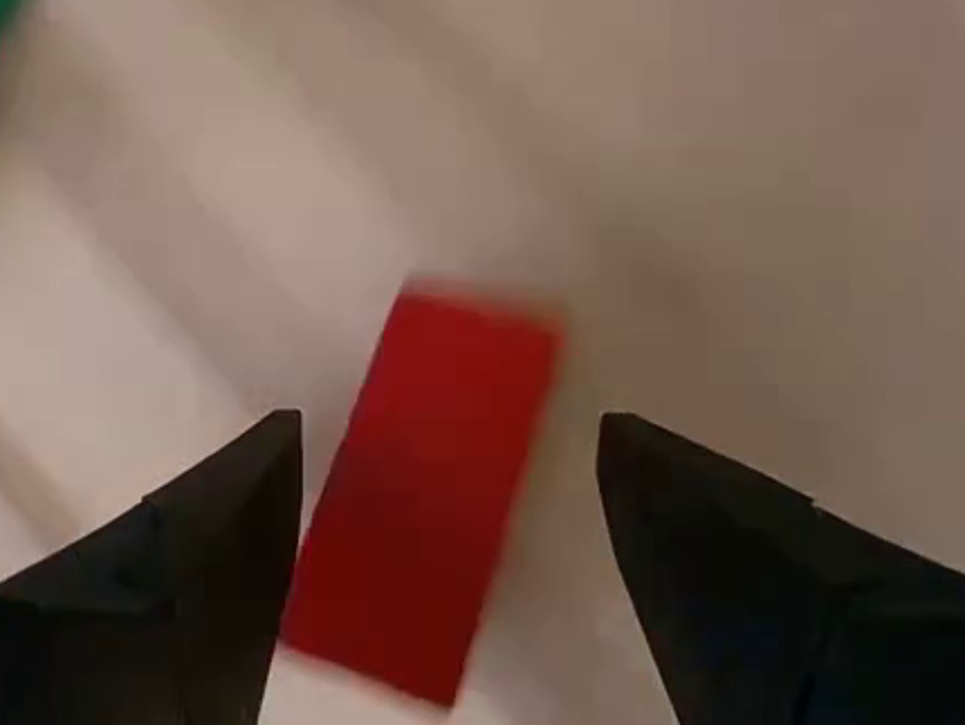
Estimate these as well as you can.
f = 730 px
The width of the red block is 0.028 m.
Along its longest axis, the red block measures 0.062 m.
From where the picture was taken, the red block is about 0.112 m away.
